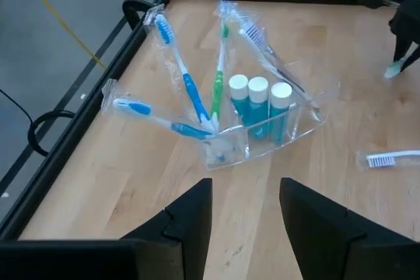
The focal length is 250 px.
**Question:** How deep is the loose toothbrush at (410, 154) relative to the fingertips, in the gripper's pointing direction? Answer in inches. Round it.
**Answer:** 8 inches

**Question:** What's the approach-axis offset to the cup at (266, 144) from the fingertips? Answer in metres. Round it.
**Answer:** 0.23 metres

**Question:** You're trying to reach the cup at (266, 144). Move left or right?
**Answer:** right

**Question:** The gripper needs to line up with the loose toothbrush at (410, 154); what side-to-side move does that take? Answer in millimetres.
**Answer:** right by 226 millimetres

